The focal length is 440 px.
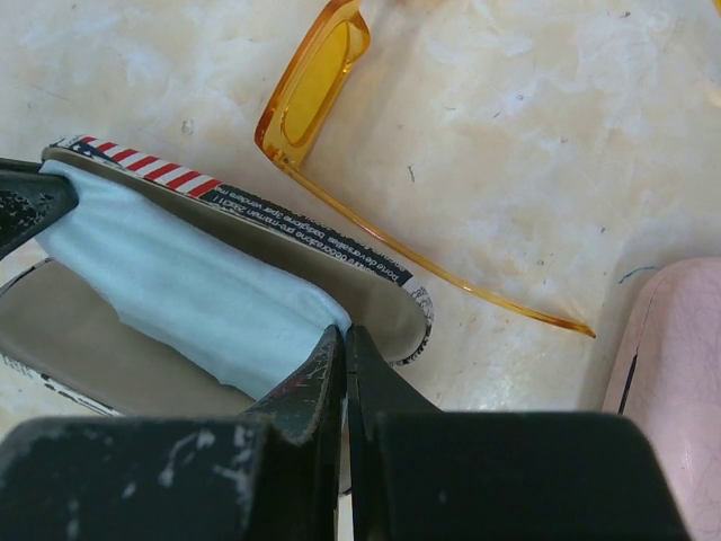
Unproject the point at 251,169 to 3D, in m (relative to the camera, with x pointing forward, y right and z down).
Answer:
(0.199, -0.049, -0.047)

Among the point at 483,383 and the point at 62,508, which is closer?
the point at 62,508

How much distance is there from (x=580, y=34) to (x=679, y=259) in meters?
0.10

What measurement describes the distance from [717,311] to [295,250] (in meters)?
0.14

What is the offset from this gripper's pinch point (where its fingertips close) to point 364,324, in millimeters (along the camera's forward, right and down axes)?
(10, 5, -2)

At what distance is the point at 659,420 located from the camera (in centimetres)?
14.7

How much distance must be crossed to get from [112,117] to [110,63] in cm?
2.6

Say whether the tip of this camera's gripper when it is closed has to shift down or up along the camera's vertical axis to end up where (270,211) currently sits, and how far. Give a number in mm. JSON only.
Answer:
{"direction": "up", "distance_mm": 41}

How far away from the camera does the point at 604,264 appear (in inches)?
7.22

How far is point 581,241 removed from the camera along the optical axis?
184 mm

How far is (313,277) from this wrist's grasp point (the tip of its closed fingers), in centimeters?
2.3

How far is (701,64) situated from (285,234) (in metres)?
0.18

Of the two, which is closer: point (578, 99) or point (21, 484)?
point (21, 484)

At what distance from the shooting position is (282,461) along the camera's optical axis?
1.56 inches

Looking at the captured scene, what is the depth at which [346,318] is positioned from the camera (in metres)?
0.15

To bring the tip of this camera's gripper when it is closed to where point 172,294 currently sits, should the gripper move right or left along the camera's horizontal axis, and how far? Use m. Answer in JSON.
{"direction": "left", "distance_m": 0.064}

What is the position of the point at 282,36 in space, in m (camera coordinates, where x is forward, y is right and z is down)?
(0.198, -0.035, -0.107)

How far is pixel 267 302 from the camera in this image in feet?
0.50

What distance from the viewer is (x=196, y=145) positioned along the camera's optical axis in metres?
0.20

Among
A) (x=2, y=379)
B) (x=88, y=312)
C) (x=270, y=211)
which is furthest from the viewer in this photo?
(x=2, y=379)

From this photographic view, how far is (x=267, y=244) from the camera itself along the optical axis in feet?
0.49

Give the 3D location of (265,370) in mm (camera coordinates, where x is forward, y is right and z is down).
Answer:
(159, -34, 35)

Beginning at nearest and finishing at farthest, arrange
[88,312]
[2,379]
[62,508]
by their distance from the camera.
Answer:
[62,508], [88,312], [2,379]

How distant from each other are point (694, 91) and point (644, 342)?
0.11 meters

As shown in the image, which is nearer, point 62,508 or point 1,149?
point 62,508

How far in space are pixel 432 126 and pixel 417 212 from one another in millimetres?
38

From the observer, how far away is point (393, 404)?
0.08 meters
